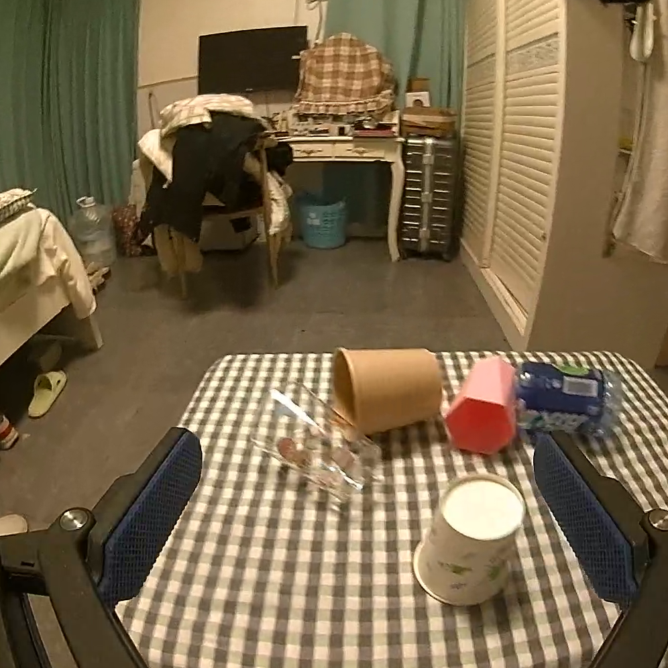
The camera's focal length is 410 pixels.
**Question:** Width across the brown paper cup at x=389, y=397, please. No need to be exact. Answer in a sentence.
**Answer:** The brown paper cup at x=389, y=397 has a width of 8 cm.

**Question:** distance from the brown paper cup at x=389, y=397 to the pink faceted cup at x=481, y=415? No need to be exact. Answer in a sentence.
**Answer:** Measured point to point, the brown paper cup at x=389, y=397 and the pink faceted cup at x=481, y=415 are 8 cm apart.

**Question:** The gray-and-white checkered counter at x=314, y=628 or the pink faceted cup at x=481, y=415: which one is farther away from the camera? Answer in a sentence.
**Answer:** Between the gray-and-white checkered counter and the pink faceted cup at x=481, y=415, the object deeper in the scene is the pink faceted cup.

